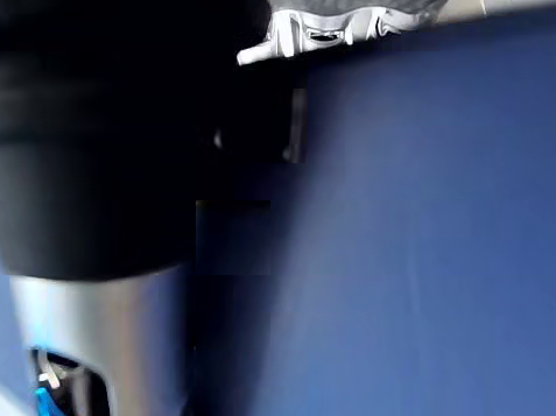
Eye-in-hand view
1. camera to the point at <350, 43> distance pls
65 millimeters.
2. What is the Euclidean distance between the point at <302, 155> and the point at <333, 270>?
31 millimeters.
3. So how far away from us is the point at <333, 270> in this picture?
82 millimeters.
4. Which one is deeper in the image, the point at <444, 409> or the point at <302, 155>?
The point at <444, 409>.
5. Measure how far the point at <49, 331> and the point at <72, 117> are from each other.
45 millimeters.
6. does the point at <49, 331> exceed 40 millimeters in distance from the camera
Reply YES or NO.
YES.
